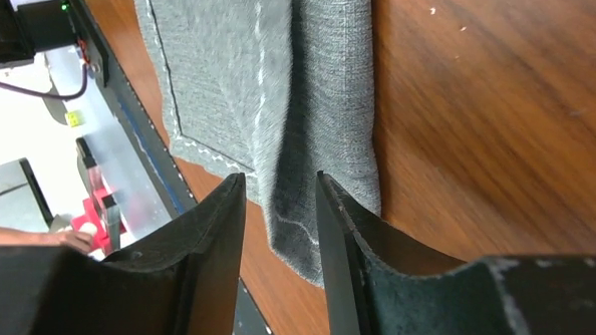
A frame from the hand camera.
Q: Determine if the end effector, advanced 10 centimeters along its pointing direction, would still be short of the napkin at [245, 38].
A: No
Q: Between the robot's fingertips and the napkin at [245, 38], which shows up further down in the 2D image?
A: The robot's fingertips
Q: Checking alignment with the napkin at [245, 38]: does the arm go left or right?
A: Left
